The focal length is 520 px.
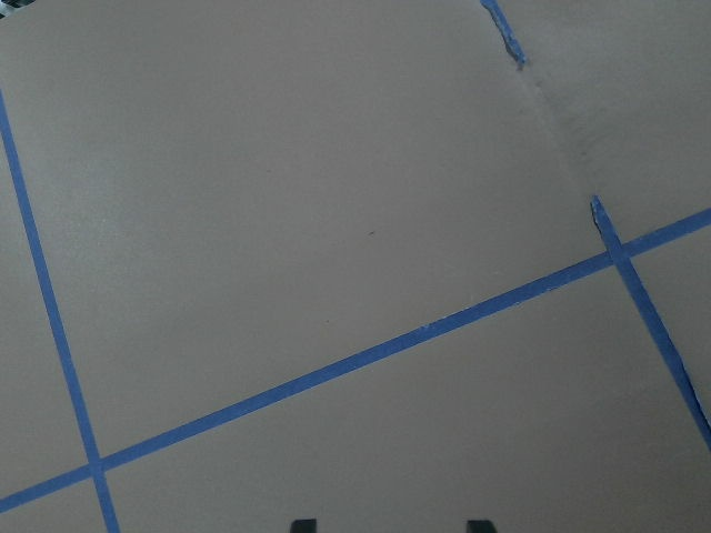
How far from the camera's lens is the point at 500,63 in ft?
1.217

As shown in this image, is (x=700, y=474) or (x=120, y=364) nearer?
(x=700, y=474)

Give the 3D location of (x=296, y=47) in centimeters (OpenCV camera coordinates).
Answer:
(-4.7, -17.5, 40.5)

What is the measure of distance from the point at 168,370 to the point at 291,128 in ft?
0.677

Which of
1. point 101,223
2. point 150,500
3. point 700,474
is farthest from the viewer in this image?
point 101,223

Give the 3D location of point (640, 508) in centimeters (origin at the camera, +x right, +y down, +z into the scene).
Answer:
(17.5, 14.7, 31.7)

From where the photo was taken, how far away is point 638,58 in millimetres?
353

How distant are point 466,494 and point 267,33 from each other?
372mm

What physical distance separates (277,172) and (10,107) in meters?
0.261

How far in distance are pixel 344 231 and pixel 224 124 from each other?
5.22 inches

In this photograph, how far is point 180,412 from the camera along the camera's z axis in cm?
38.4

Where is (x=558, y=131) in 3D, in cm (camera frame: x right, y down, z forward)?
(14.0, -9.5, 35.7)

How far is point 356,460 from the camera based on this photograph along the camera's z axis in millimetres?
354

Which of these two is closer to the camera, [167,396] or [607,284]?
[607,284]

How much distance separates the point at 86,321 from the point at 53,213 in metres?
0.097

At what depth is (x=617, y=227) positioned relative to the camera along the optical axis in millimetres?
341

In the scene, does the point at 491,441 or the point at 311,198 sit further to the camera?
the point at 311,198

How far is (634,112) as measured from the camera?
348 mm

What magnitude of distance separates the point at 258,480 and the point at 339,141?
253 millimetres

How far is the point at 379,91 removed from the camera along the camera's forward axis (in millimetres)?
386

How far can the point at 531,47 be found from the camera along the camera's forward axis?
368 mm

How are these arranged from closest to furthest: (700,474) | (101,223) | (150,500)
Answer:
1. (700,474)
2. (150,500)
3. (101,223)

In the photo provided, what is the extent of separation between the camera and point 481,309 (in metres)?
0.351
